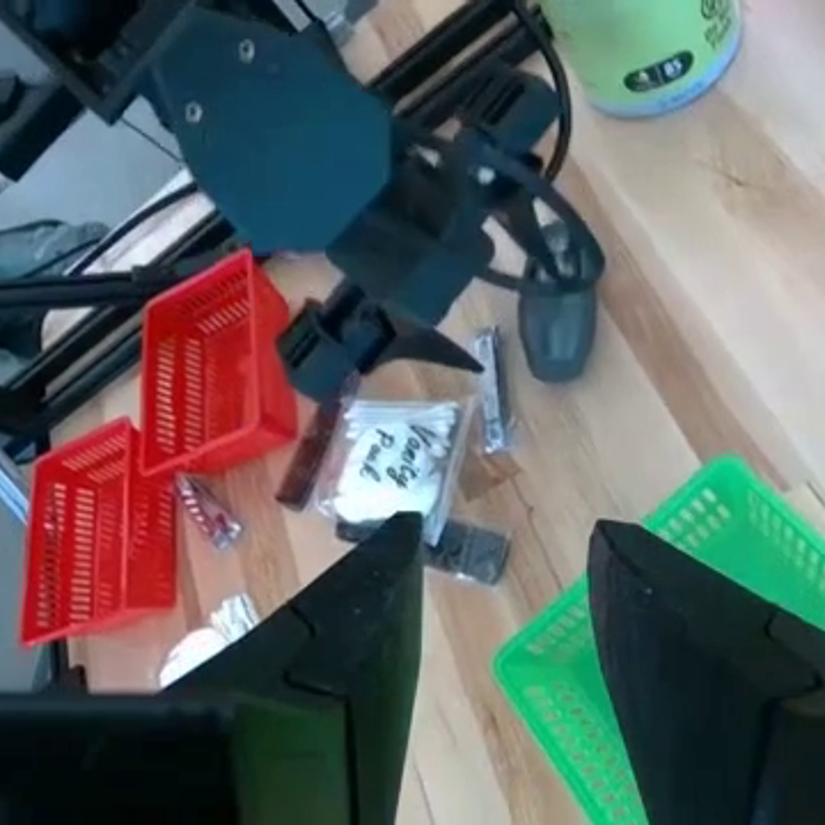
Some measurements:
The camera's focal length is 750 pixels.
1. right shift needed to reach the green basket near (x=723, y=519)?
yep
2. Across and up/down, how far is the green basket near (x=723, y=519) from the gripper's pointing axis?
right by 13.0 cm, down by 12.0 cm
